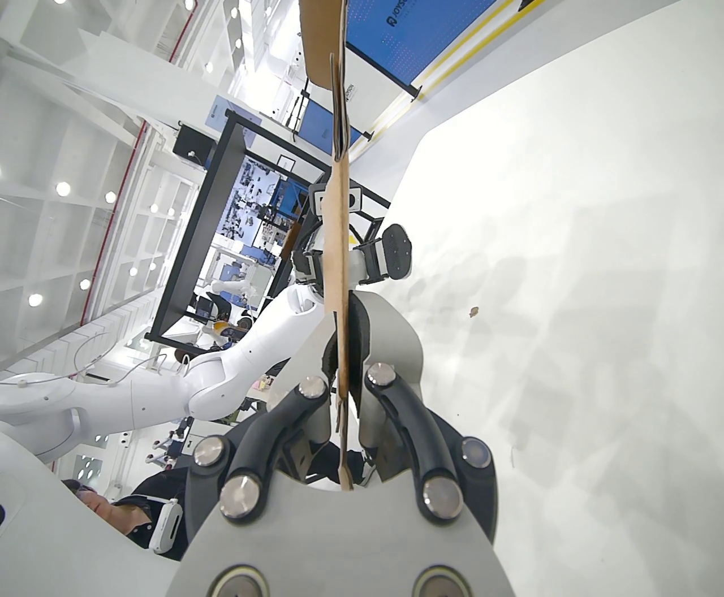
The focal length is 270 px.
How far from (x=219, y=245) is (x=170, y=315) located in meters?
2.818

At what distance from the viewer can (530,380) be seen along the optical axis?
0.233 m

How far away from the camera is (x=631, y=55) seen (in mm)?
230

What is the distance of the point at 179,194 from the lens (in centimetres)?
475.7

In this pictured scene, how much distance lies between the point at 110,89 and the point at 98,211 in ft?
7.077

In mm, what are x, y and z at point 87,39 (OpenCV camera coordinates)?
(-2880, -2776, 2483)

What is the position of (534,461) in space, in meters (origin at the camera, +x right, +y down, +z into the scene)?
(0.136, 0.126, 0.207)

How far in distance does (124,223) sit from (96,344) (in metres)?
1.967

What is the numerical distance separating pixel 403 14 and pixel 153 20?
424.9cm

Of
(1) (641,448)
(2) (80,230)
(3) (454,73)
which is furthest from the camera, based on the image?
(2) (80,230)

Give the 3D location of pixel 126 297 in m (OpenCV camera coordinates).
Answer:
(-4.025, -0.003, 4.639)

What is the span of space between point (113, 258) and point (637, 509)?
598.6cm

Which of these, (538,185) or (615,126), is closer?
(615,126)

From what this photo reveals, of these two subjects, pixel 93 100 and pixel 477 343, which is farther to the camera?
pixel 93 100

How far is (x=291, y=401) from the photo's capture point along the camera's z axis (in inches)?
3.03

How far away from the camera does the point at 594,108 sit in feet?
0.839

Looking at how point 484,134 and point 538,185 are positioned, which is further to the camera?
point 484,134

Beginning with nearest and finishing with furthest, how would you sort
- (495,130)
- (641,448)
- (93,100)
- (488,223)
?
1. (641,448)
2. (488,223)
3. (495,130)
4. (93,100)

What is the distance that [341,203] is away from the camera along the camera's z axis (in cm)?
9.9

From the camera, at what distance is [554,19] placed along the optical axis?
3.385ft

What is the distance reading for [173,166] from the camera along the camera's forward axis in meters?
4.494

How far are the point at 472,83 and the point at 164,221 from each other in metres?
5.219

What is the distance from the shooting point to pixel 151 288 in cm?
480.7
